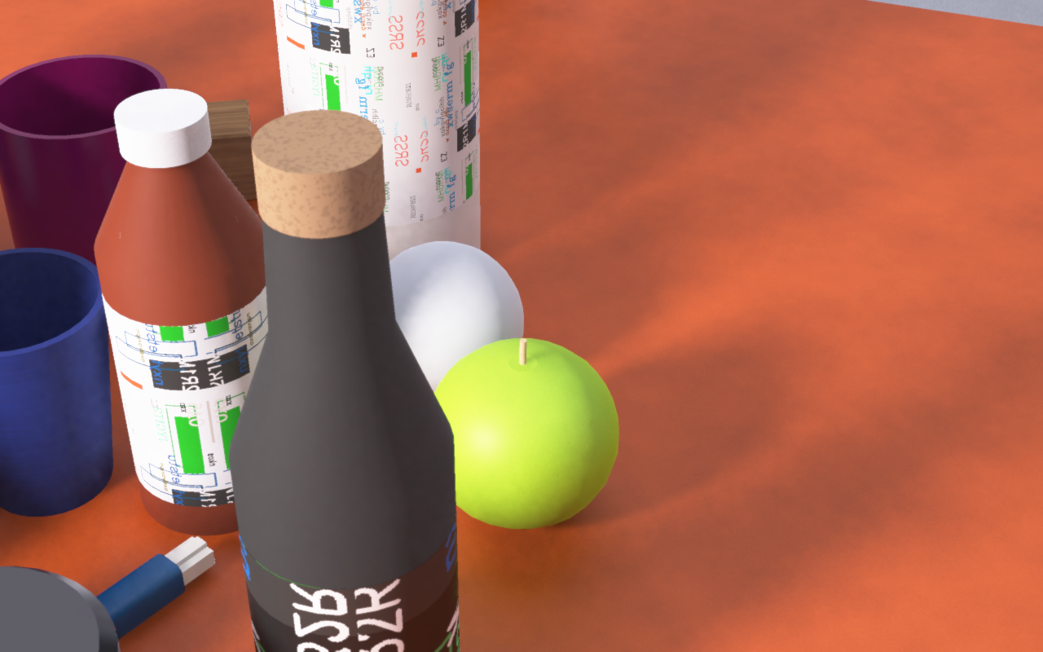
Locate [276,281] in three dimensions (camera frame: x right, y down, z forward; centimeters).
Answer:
(-5.8, -1.1, 35.9)

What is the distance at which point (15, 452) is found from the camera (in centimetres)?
55.3

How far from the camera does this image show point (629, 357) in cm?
66.1

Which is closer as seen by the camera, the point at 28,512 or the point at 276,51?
the point at 28,512

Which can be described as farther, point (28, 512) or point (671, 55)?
point (671, 55)

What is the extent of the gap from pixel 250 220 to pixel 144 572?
0.131m

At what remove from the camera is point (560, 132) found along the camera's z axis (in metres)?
0.821

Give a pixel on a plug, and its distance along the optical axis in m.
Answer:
(155, 584), 0.532 m

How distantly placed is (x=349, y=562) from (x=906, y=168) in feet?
1.628

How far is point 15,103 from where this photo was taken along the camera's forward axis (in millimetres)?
698

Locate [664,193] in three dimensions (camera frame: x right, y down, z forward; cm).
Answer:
(7.3, -6.8, 77.1)

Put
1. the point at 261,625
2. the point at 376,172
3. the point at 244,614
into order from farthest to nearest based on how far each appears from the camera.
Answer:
the point at 244,614, the point at 261,625, the point at 376,172

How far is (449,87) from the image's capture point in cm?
64.5

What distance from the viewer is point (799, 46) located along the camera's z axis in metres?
0.908

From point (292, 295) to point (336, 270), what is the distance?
1.4 cm

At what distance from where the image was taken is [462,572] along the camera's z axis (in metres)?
0.556

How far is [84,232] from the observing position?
674 millimetres

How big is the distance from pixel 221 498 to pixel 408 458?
0.652 ft
